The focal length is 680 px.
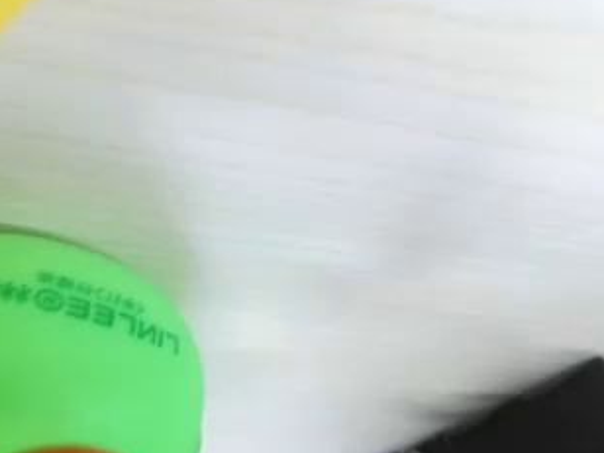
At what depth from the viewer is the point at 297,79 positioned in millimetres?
110

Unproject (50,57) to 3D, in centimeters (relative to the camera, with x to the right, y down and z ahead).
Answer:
(-3.7, -2.5, 10.0)

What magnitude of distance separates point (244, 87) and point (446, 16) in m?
0.034

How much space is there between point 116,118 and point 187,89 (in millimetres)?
12

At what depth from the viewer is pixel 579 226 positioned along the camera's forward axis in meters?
0.140

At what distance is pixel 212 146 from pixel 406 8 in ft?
0.122

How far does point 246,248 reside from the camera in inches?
4.85

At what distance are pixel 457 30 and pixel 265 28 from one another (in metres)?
0.031

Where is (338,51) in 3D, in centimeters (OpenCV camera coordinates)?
(0.6, -2.7, 11.0)

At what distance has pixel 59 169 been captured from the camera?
0.108 meters

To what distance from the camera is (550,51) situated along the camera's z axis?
11.9 cm

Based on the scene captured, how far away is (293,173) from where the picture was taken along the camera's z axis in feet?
0.387

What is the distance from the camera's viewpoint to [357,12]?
0.353ft

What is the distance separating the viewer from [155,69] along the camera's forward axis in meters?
0.104

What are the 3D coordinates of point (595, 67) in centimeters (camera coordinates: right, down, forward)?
(5.0, -2.7, 12.3)

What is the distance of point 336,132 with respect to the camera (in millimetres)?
116

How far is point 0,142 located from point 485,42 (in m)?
0.079
